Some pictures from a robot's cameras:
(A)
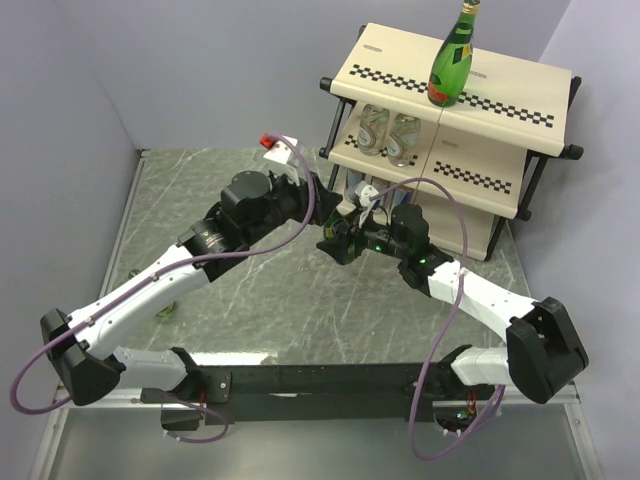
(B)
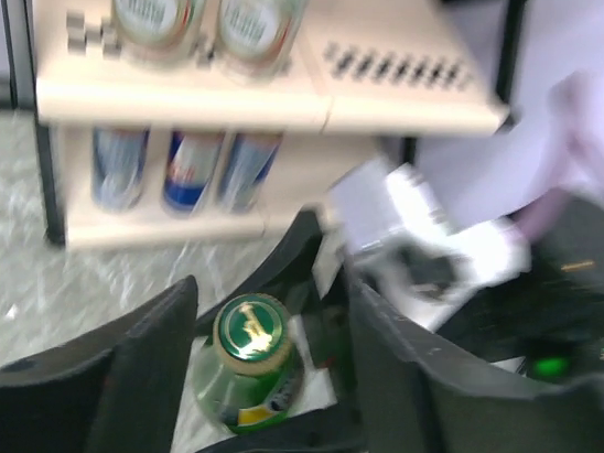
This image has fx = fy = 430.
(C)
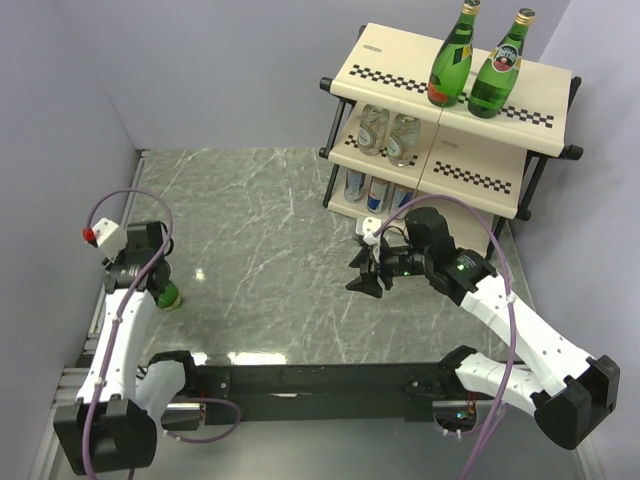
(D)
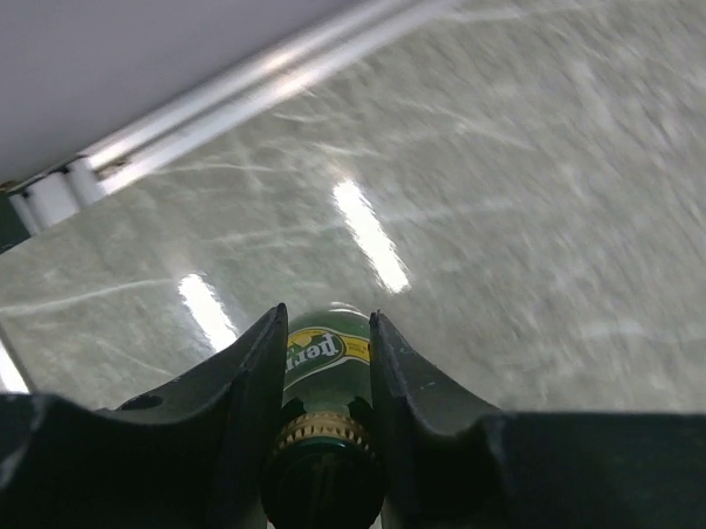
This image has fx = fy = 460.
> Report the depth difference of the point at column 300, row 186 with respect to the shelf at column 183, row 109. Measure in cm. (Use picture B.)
27.0 cm
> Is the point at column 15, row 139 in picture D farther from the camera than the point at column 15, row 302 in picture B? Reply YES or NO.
NO
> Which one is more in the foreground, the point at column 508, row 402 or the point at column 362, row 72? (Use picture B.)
the point at column 508, row 402
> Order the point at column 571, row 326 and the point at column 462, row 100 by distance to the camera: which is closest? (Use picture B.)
the point at column 571, row 326
